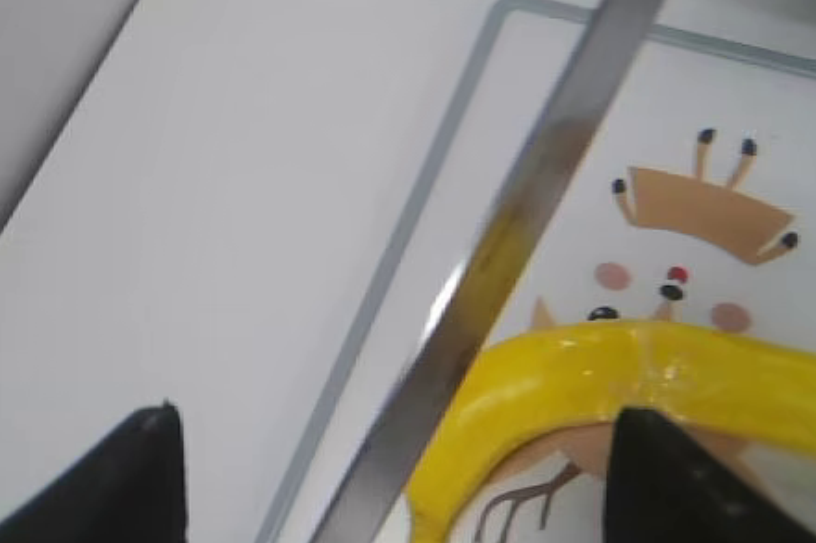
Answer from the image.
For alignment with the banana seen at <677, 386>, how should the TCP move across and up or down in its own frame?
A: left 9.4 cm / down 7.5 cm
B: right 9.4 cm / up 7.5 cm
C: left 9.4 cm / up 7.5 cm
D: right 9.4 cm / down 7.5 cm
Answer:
D
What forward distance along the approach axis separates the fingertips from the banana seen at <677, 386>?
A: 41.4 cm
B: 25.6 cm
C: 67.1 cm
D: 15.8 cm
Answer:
D
